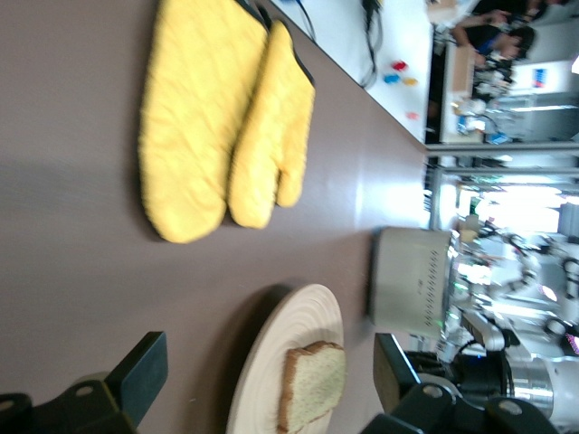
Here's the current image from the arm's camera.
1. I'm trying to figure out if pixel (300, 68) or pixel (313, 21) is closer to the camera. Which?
Pixel (300, 68)
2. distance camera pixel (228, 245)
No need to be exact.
Roughly 38 centimetres
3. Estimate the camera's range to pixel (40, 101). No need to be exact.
Roughly 21 centimetres
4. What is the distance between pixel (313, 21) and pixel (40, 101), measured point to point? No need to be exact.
Roughly 41 centimetres
